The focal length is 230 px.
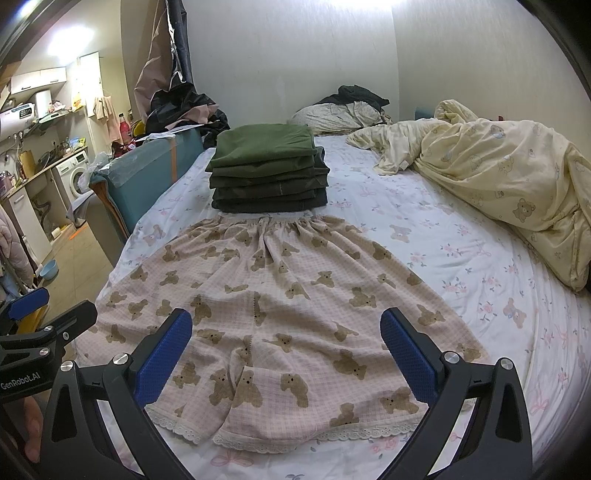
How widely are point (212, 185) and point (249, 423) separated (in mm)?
513

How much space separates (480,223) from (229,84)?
1611 mm

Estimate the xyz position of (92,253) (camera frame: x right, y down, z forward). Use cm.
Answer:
(-157.1, 5.7, 135.1)

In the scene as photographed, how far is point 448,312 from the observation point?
0.879 feet

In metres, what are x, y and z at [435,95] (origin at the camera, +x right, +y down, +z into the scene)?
(0.918, -0.929, 0.947)

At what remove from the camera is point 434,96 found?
95.5cm

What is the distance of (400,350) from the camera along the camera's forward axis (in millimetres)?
84

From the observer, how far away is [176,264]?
0.436 metres

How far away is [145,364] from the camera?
6.3cm

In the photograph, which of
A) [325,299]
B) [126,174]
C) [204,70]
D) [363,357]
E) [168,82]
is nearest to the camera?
[363,357]

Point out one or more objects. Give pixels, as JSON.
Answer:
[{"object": "cream duvet", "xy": [510, 177]}]

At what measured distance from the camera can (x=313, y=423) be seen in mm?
189

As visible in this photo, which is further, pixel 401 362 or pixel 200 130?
pixel 200 130

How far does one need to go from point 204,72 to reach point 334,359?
5.710 ft

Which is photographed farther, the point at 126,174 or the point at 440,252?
the point at 126,174

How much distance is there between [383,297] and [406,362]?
0.898 feet

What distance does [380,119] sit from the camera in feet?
4.160

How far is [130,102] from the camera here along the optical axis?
3.899ft
